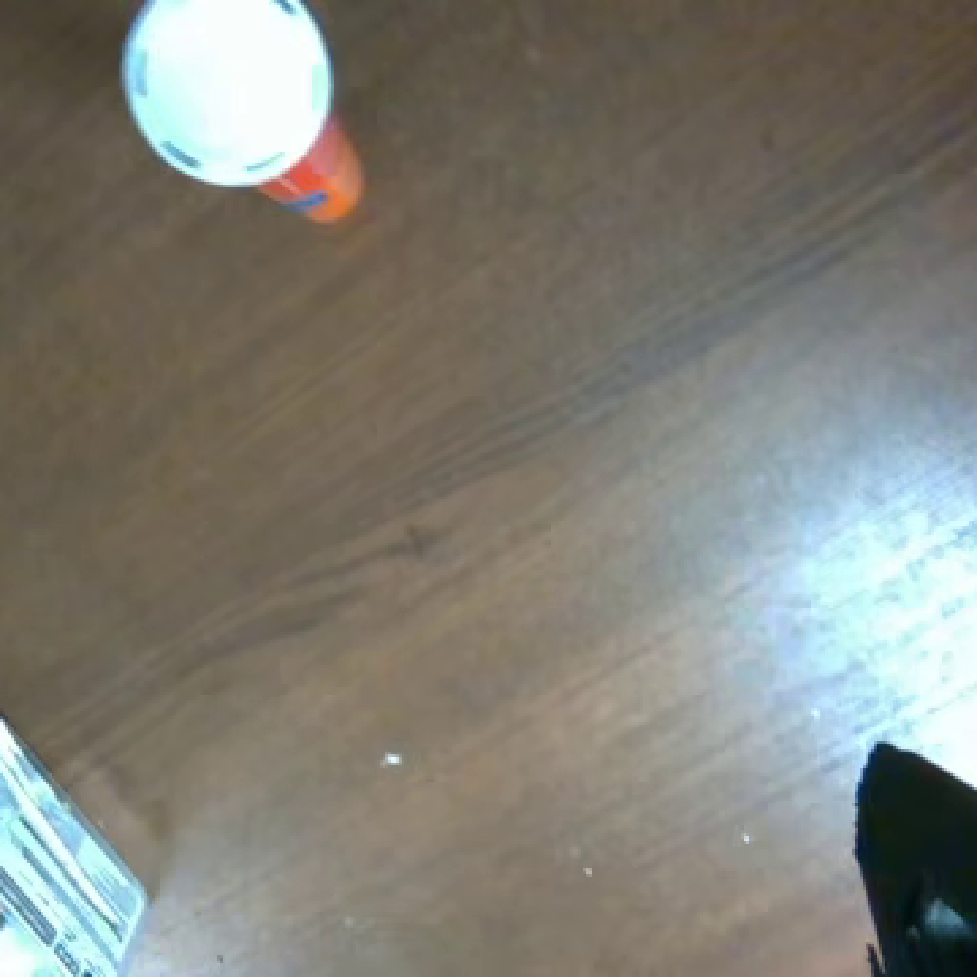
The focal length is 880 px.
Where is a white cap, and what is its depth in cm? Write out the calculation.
Location: (229, 82)
Opposite edges: (126, 93), (329, 93)
Size in the image = 329 − 126 = 203 px
Actual size ≈ 3.5 cm
Depth = focal length × actual size / size in the image = 880 × 3.5 / 203 = 15.2 cm
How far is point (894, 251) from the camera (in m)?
0.276
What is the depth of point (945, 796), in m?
0.079
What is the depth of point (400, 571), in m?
0.310
